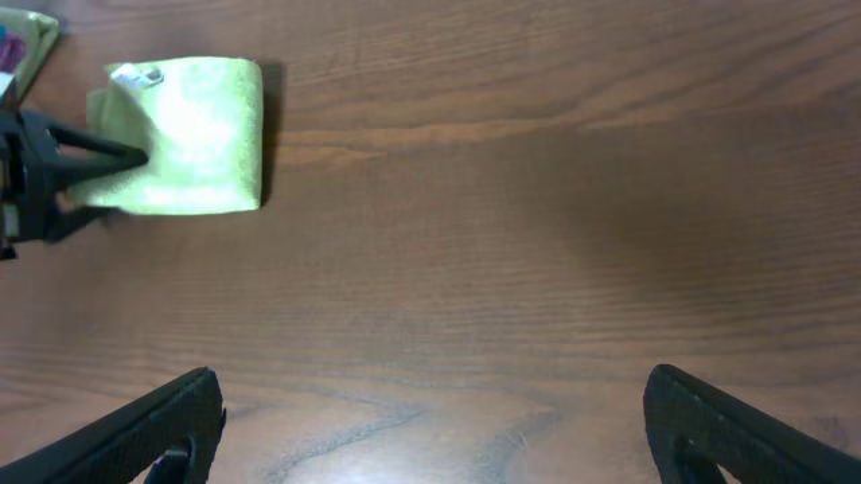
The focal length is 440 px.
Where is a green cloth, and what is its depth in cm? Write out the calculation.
Position in the image: (190, 118)
Opposite edges: (165, 61), (165, 214)
Size in pixels = 214 − 61 = 153 px
Physical size ≈ 12.3 cm
Distance = focal length × physical size ÷ size in pixels = 440 × 12.3 ÷ 153 = 35.4 cm
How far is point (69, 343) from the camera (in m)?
0.355
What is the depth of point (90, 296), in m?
0.363
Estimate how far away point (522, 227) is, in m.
0.287
